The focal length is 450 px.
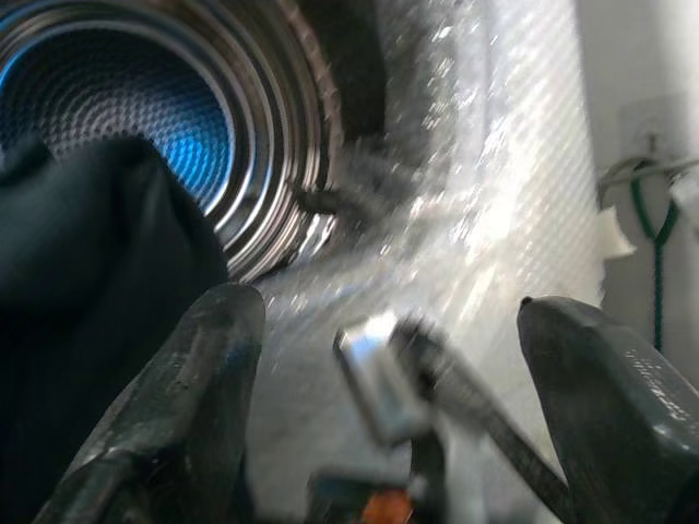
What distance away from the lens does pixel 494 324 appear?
26.9 centimetres

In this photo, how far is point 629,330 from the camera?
0.07 metres

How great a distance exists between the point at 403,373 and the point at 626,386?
0.228 feet

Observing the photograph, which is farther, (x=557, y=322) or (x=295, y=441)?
(x=295, y=441)

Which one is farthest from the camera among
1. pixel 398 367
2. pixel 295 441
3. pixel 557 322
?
pixel 295 441

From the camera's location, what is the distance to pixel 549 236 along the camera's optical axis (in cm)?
29.0

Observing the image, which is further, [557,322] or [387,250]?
[387,250]

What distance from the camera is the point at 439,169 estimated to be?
0.869 ft

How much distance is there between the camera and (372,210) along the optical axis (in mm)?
284

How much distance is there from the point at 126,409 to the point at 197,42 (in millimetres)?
709

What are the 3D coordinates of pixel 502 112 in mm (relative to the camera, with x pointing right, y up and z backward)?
(92, 91, -268)

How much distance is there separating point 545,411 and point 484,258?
0.594 feet

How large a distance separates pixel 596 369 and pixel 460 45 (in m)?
0.24

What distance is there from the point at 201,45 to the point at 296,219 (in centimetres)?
29.6

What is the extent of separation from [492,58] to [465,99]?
0.098ft

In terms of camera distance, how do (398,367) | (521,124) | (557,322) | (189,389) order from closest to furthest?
1. (189,389)
2. (557,322)
3. (398,367)
4. (521,124)

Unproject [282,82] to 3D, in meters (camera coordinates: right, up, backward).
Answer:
(-0.102, 0.264, -0.647)

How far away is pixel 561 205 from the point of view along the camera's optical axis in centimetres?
29.7

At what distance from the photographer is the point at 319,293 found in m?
0.23

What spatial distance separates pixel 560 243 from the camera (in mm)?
296

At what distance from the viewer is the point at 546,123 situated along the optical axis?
287 mm

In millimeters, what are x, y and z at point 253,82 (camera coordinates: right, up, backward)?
(-149, 276, -674)

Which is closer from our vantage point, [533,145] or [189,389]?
[189,389]
